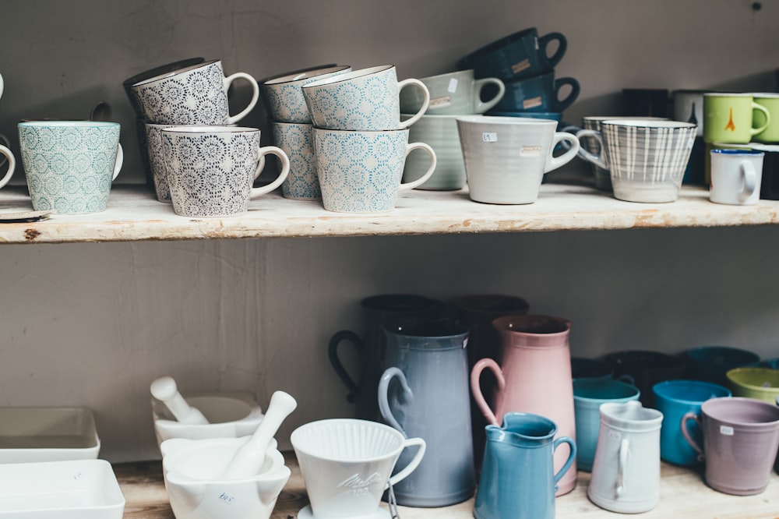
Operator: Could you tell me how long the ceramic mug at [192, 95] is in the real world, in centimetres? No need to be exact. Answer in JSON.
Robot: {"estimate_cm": 12}
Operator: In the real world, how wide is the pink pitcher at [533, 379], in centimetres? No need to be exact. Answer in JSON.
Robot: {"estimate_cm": 11}
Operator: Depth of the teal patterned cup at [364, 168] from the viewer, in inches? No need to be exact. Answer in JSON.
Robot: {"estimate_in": 52}
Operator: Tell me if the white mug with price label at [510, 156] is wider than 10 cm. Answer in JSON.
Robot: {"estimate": true}
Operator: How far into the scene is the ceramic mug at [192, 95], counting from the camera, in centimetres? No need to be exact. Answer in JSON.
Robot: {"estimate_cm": 133}
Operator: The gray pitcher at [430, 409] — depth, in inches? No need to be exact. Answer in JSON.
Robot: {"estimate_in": 57}
